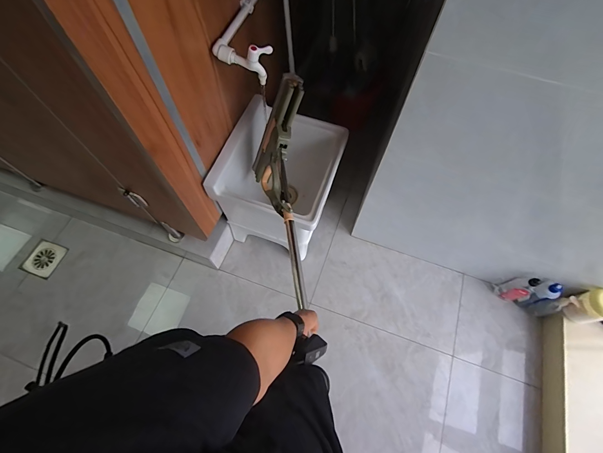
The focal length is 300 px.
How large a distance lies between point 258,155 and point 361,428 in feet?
3.37

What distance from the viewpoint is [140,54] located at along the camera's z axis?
585 mm

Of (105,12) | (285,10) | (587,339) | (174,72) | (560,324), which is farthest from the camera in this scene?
(587,339)

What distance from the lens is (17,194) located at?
1387 millimetres

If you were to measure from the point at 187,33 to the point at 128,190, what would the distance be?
1.609 feet

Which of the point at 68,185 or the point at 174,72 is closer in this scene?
the point at 174,72

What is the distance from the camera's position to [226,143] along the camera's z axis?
1005mm

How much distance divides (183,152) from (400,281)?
1041 mm

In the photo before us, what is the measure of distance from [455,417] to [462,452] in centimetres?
10.3

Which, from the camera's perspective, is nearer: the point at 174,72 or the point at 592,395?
the point at 174,72

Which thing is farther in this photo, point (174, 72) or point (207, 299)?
point (207, 299)

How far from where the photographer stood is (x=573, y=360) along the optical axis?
4.222 feet

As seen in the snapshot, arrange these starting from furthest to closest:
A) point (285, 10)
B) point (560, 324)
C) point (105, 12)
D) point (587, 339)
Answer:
point (587, 339)
point (560, 324)
point (285, 10)
point (105, 12)

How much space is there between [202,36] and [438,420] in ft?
4.74

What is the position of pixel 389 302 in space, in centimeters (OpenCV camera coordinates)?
(37.6, 32.4, 129.2)

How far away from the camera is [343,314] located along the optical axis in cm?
125.9

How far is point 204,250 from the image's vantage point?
1.19 m

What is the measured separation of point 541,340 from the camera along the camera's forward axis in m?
1.22

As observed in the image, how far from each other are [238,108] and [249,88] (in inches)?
3.40

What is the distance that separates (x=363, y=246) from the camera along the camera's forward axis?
1401mm

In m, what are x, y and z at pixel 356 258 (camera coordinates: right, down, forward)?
(0.249, 0.146, 1.371)

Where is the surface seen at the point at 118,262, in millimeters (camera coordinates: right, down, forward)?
(-804, 156, 1327)

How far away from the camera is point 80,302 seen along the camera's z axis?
1236mm
